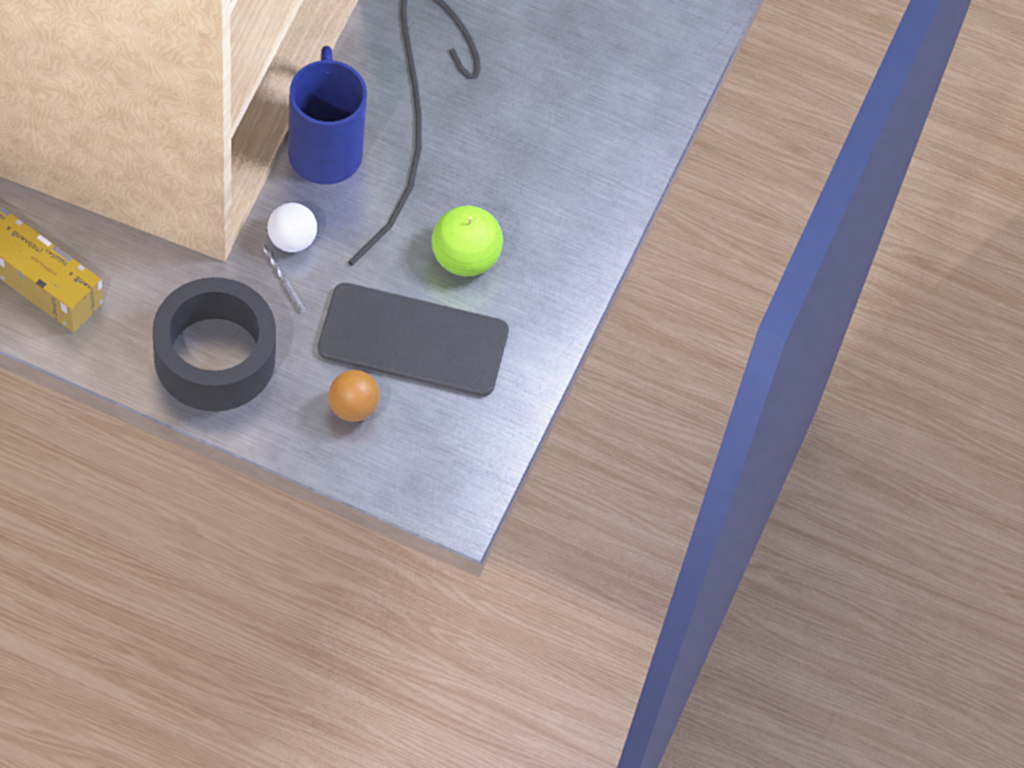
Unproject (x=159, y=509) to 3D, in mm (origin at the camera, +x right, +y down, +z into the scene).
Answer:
(-396, 141, 3305)

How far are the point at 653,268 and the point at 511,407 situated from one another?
1.000 metres

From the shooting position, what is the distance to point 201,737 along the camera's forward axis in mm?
3184

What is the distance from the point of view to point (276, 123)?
2628 mm

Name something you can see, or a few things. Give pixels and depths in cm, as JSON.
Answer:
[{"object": "ball", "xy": [353, 395], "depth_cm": 247.7}]

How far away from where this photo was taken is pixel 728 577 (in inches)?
111.93

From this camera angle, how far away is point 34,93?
2.450 m

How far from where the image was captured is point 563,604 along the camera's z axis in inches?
129.58

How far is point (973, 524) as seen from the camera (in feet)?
11.087

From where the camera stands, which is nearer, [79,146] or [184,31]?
[184,31]

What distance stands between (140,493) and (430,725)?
1.397 feet

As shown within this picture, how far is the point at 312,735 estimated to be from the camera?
10.483 ft

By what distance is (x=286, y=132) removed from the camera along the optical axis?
2.626m

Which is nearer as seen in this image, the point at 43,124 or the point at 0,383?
the point at 43,124

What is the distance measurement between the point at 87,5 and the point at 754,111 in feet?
4.791

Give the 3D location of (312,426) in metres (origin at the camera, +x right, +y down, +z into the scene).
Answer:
(-0.170, 0.036, 2.507)

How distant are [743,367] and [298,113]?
1.043 m

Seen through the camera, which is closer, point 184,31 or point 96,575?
point 184,31
